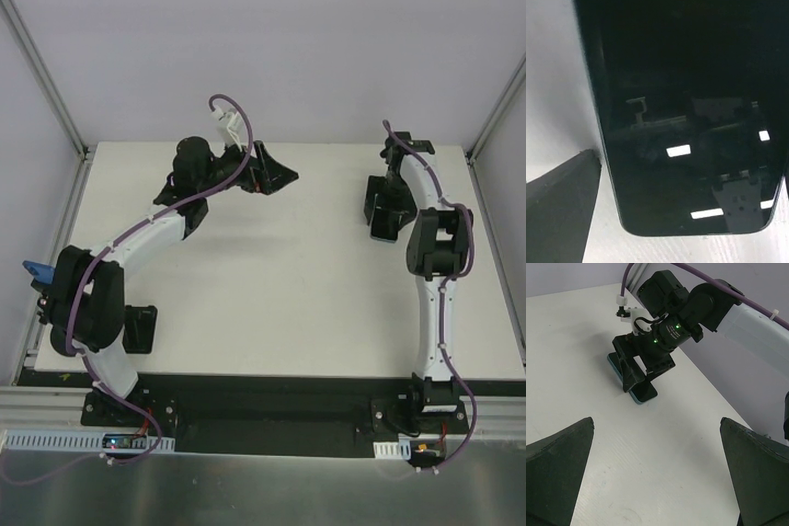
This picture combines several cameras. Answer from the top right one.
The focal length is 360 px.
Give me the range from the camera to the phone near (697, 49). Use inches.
4.3 inches
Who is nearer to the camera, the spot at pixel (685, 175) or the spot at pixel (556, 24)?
The spot at pixel (556, 24)
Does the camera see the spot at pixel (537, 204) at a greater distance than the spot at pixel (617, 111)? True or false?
False
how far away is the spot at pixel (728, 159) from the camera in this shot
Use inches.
5.5 inches
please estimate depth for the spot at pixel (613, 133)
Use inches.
5.3 inches
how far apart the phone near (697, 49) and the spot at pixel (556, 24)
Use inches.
1.7 inches
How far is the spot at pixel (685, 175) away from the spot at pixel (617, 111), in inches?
1.6 inches
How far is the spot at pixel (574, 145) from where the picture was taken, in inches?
6.0 inches
